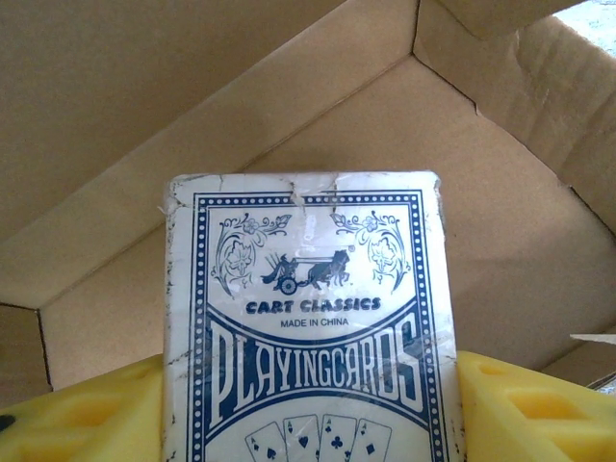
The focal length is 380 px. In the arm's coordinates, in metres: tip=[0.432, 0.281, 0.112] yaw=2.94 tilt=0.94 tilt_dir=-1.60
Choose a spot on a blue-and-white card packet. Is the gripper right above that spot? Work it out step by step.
Blue-and-white card packet: at (308, 327)
Going straight down, the gripper lands at: (313, 373)
Error right in the picture ≈ 0.004 m
Error up in the picture ≈ 0.007 m
Picture right, in the arm's axes = (cos(yaw), sin(yaw)) = (cos(2.94), sin(2.94)) = (-0.980, 0.200)
Picture up, in the arm's axes = (-sin(yaw), cos(yaw)) = (-0.200, -0.980)
Move = error right · picture right + error up · picture up = 0.004 · (-0.980, 0.200) + 0.007 · (-0.200, -0.980) = (-0.005, -0.006) m
New position = tip + move = (0.432, 0.281) + (-0.005, -0.006) = (0.427, 0.275) m
Length of the move = √((-0.005)² + (-0.006)²) = 0.008 m
Lined up (within 0.02 m)? 0.008 < 0.02, so yes
